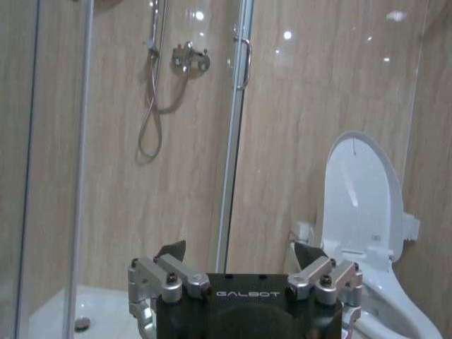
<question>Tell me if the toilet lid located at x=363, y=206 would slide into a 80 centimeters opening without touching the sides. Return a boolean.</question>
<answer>true</answer>
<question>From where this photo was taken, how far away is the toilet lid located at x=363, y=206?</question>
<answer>approx. 114.2 centimeters</answer>
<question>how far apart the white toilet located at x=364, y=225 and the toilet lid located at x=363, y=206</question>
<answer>approx. 7.0 centimeters</answer>
